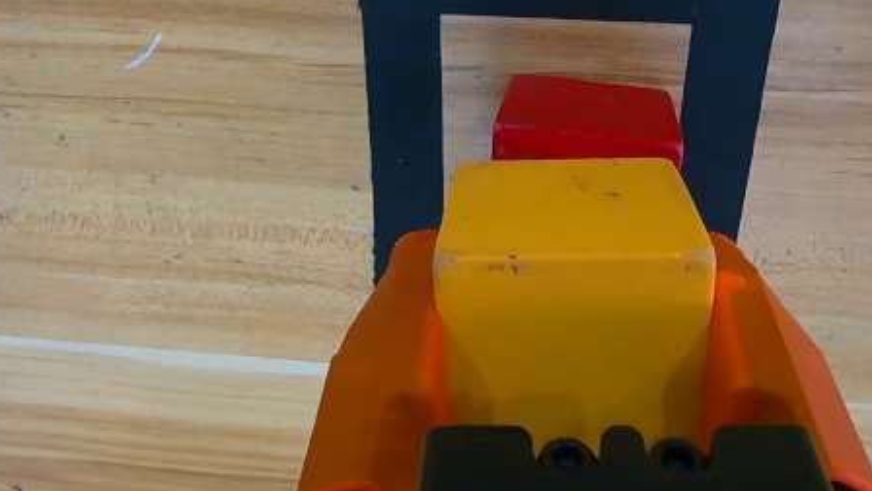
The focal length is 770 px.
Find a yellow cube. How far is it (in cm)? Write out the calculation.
Pixel: (577, 264)
Endpoints: (437, 306), (711, 301)
Size in pixels = √((711 - 437)² + (306 - 301)²) = 274 px
True size ≈ 4.3 cm
Distance = focal length · true size / size in pixels = 770 · 4.3 / 274 = 12.1 cm
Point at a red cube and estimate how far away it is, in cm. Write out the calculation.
Pixel: (549, 117)
Endpoints: (498, 116), (678, 125)
Size in pixels = √((678 - 498)² + (125 - 116)²) = 180 px
True size ≈ 4.1 cm
Distance = focal length · true size / size in pixels = 770 · 4.1 / 180 = 17.5 cm
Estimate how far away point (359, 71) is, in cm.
19.7
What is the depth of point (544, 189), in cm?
13.4
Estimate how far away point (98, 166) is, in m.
0.215
